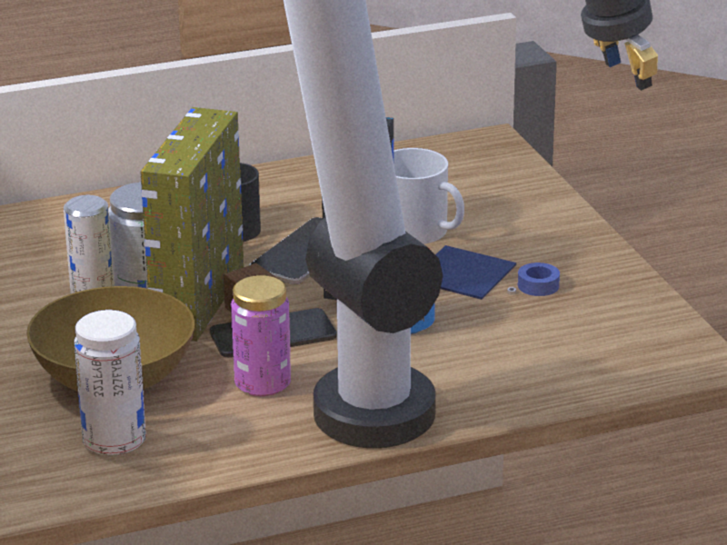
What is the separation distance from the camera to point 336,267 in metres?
2.265

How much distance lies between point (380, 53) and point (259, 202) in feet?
1.075

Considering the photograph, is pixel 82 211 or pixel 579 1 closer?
pixel 82 211

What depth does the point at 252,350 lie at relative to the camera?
2.393m

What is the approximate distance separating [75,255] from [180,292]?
14.9 cm

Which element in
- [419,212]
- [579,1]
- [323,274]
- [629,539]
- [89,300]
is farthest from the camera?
[579,1]

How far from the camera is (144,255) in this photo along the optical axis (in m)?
2.594

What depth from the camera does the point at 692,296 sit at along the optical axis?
3.908 m

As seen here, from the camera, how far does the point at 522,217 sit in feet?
9.215

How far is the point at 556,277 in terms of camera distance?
2627mm

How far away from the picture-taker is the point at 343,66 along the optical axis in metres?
2.118

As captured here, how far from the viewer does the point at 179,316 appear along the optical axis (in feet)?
8.153

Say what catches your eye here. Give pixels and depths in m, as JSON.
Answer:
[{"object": "mug", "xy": [425, 193], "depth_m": 2.712}, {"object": "tile", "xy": [471, 272], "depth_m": 2.672}]

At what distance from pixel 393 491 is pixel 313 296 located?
75.9 centimetres

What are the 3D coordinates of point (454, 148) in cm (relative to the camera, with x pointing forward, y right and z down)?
(299.3, 12.7, -17.3)

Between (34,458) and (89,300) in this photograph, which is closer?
(34,458)

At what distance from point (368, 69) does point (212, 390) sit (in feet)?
1.593

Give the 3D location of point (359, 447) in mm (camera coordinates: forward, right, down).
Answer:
(2335, -4, 190)
